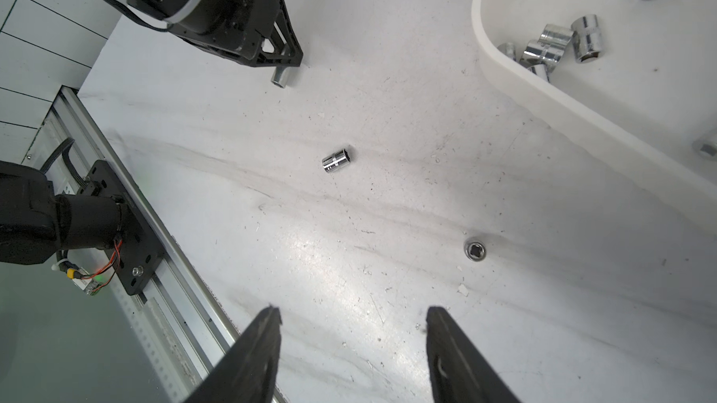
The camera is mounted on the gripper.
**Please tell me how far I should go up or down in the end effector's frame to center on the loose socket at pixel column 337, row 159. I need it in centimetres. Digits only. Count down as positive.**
2.4

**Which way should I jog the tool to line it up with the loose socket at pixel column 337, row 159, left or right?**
left

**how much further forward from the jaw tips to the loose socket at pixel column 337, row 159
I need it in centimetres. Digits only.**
18.5

